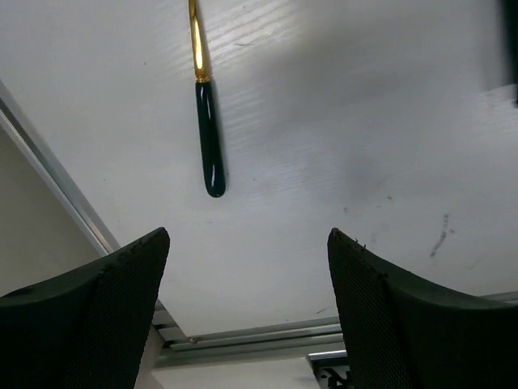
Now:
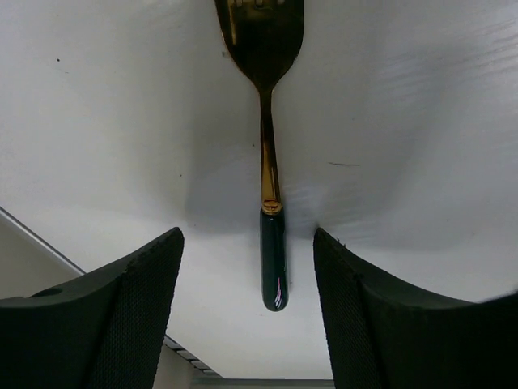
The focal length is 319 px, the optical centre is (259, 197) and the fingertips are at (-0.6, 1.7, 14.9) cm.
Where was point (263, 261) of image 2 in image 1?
[201, 139]
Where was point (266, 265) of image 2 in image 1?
[203, 145]
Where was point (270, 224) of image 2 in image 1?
[202, 95]
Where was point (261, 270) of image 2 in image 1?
[202, 151]
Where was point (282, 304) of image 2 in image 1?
[222, 191]
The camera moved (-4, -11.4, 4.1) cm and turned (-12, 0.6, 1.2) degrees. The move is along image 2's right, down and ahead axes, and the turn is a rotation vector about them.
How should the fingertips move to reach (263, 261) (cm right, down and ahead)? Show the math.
In image 1: (201, 139)
Lens distortion: small
Without the rotation = (201, 139) rotated by (12, -0.6, -1.2) degrees = (192, 67)
Shift in y = 67 − 261 = -194 px
Pixels from centre = 67 − 197 = -130 px
Depth = (focal length × move down − pixels from centre × move ahead) / shift = (319 × (-11.4) − (-130) × 4.1) / (-194) = (-3636.6 − (-533)) / (-194) = -3103.6 / (-194) = 16.0 cm
Right of the camera = (x − centre x) × depth / focal length = (263 − 259) × 16.0 / 319 = 0.2 cm
Down from the camera = (y − centre y) × depth / focal length = (261 − 197) × 16.0 / 319 = 3.2 cm
Offset = (right, down, depth) − fingertips = (0.2, 3.2, 16.0) − (-0.6, 1.7, 14.9) = (0.8, 1.5, 1.1) cm
Would the fingertips close on that exact spot? maybe
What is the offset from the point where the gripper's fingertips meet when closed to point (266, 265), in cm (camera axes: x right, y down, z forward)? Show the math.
In image 1: (203, 145)
Lens distortion: small
Without the rotation = (203, 145) rotated by (12, -0.6, -1.2) degrees = (194, 74)
Shift in y = 74 − 265 = -191 px
Pixels from centre = 74 − 197 = -123 px
Depth = (focal length × move down − pixels from centre × move ahead) / shift = (319 × (-11.4) − (-123) × 4.1) / (-191) = (-3636.6 − (-504.3)) / (-191) = -3132.3 / (-191) = 16.4 cm
Right of the camera = (x − centre x) × depth / focal length = (266 − 259) × 16.4 / 319 = 0.4 cm
Down from the camera = (y − centre y) × depth / focal length = (265 − 197) × 16.4 / 319 = 3.5 cm
Offset = (right, down, depth) − fingertips = (0.4, 3.5, 16.4) − (-0.6, 1.7, 14.9) = (1.0, 1.8, 1.5) cm
Would the fingertips close on that exact spot? no
